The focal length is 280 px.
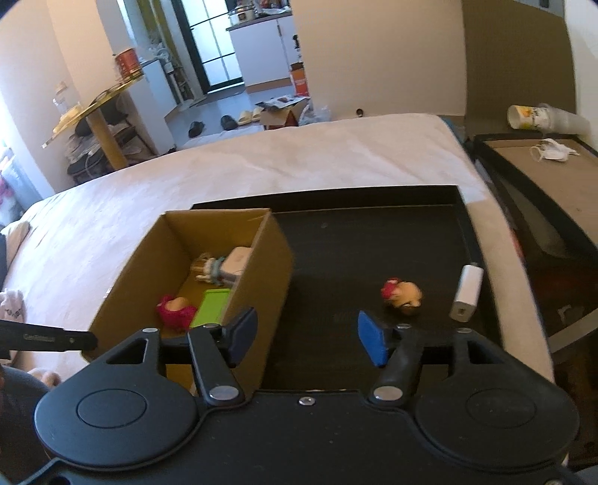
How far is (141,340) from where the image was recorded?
0.075 m

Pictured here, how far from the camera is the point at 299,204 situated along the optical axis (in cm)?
38.4

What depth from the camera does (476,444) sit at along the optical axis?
0.116 ft

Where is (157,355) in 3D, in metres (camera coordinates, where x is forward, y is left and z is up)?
(0.068, 0.043, -0.032)

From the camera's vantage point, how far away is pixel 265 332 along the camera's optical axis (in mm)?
230

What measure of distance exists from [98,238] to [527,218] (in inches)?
31.89

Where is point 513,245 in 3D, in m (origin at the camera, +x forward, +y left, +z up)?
(0.268, -0.247, 0.001)

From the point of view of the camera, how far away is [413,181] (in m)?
0.385

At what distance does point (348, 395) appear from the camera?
5.6cm

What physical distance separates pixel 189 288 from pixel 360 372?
0.736ft

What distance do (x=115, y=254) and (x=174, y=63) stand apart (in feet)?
10.043

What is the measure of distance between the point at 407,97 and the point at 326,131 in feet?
3.454

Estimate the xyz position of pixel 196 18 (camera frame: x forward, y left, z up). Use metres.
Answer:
(2.105, 1.218, 2.491)

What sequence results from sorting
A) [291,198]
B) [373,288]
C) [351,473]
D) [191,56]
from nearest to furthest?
[351,473]
[373,288]
[291,198]
[191,56]

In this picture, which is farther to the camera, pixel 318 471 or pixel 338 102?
pixel 338 102

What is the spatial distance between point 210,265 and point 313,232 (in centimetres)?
13.6

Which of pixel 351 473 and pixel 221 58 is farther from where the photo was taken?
pixel 221 58

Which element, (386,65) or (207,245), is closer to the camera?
(207,245)

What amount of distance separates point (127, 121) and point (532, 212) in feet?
6.448

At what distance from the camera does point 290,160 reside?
1.648 ft

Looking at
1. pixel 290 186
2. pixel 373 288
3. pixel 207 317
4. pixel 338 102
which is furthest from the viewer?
pixel 338 102

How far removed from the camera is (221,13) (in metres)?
2.076

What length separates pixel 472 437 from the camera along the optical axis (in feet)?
0.123
